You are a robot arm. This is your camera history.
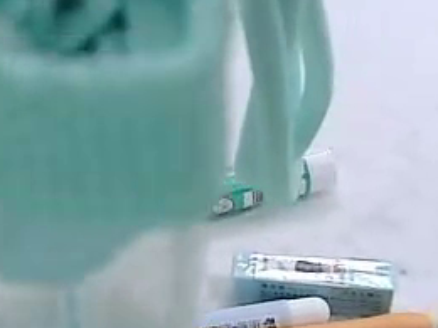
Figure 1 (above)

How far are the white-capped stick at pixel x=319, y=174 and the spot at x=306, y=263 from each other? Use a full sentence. Between the white-capped stick at pixel x=319, y=174 and the spot at x=306, y=263, the distance is 55 mm.
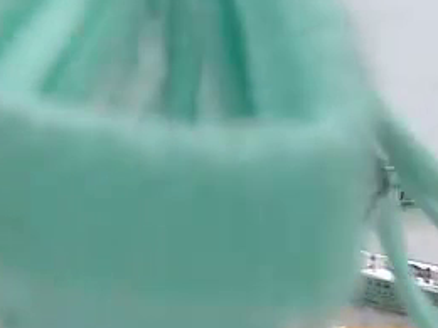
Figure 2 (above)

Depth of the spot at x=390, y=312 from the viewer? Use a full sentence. Seen from the camera, the spot at x=390, y=312 lies at a depth of 306 mm.
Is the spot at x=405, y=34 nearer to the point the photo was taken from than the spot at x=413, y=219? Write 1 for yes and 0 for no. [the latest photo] 0
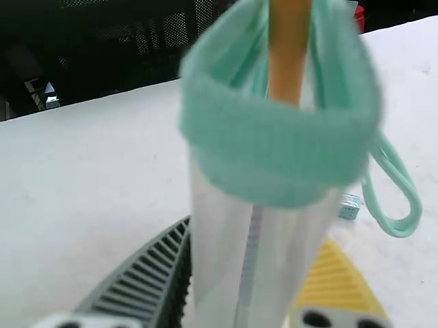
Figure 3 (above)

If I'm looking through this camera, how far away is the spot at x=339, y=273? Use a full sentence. The spot at x=339, y=273 appears at a camera distance of 98 mm.
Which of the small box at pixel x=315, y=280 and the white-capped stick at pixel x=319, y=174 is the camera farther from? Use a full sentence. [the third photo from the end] Out of the small box at pixel x=315, y=280 and the white-capped stick at pixel x=319, y=174, the one further from the camera is the white-capped stick.
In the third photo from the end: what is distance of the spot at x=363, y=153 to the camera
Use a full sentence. The camera is separated from the spot at x=363, y=153 by 368 mm.
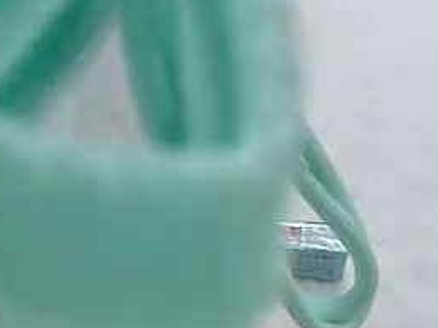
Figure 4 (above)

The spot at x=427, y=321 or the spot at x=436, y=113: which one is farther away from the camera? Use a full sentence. Of the spot at x=427, y=321 and the spot at x=436, y=113, the one with the larger depth is the spot at x=436, y=113.
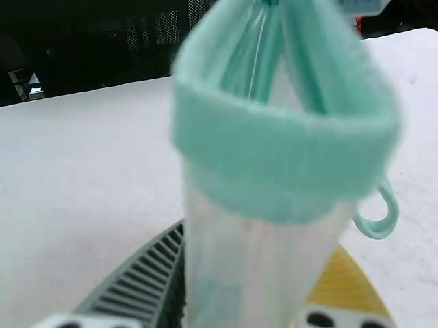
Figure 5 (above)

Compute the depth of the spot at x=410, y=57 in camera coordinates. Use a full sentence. By my estimate, the spot at x=410, y=57 is 527 mm from the camera.
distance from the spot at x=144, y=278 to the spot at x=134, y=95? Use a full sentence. The Euclidean distance from the spot at x=144, y=278 to the spot at x=134, y=95 measures 383 mm.
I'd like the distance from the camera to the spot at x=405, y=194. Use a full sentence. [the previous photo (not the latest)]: The estimated depth of the spot at x=405, y=194 from the camera is 337 mm.
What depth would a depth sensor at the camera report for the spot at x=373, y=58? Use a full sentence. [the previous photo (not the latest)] Looking through the camera, the spot at x=373, y=58 is about 409 mm away.
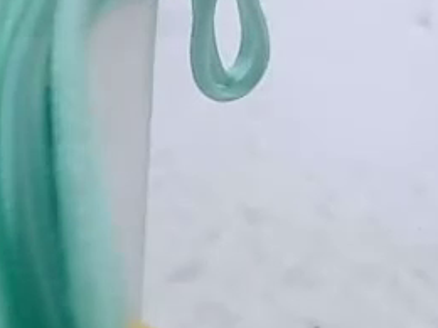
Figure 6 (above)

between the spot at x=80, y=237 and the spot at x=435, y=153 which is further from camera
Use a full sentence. Comparing how far the spot at x=80, y=237 and the spot at x=435, y=153 are from the camera, the farther is the spot at x=435, y=153.
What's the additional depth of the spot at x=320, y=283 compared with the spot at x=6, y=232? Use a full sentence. The depth of the spot at x=320, y=283 exceeds that of the spot at x=6, y=232 by 226 mm.
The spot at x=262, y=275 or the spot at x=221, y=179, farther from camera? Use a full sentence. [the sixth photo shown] For the spot at x=262, y=275 versus the spot at x=221, y=179, the deeper object is the spot at x=221, y=179.
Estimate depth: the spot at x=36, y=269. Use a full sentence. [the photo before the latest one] From the lens, the spot at x=36, y=269 is about 255 mm away.
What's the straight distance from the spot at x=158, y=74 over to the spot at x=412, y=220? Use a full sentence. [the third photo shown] As the crow flies, the spot at x=158, y=74 to the spot at x=412, y=220 is 510 mm.
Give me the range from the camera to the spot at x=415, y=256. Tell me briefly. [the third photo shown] The camera depth at the spot at x=415, y=256 is 254 mm.
